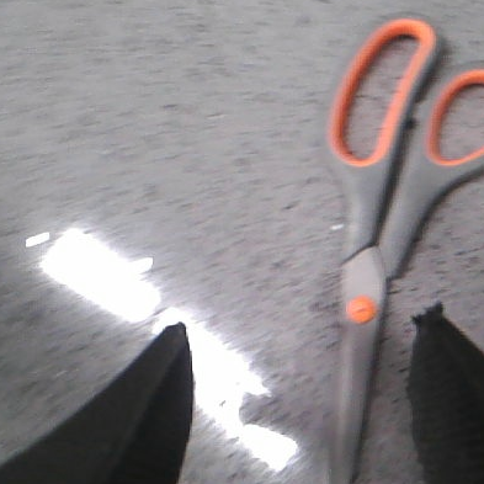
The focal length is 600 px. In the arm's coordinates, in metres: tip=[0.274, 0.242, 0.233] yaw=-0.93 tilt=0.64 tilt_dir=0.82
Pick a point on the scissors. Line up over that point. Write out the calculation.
Scissors: at (392, 187)
Spot straight below the gripper: (351, 364)
Gap right in the picture ≈ 0.020 m
Gap up in the picture ≈ 0.067 m
Picture right, in the arm's axes = (cos(yaw), sin(yaw)) = (cos(-0.93), sin(-0.93)) = (0.598, -0.802)
Picture up, in the arm's axes = (-sin(yaw), cos(yaw)) = (0.802, 0.598)
Move = gap right × picture right + gap up × picture up = 0.020 × (0.598, -0.802) + 0.067 × (0.802, 0.598) = (0.066, 0.024) m
New position = tip + move = (0.274, 0.242) + (0.066, 0.024) = (0.340, 0.266) m
Length of the move = √(0.066² + 0.024²) = 0.070 m
Lined up to begin with (within 0.02 m)? 0.070 ≥ 0.02, so no
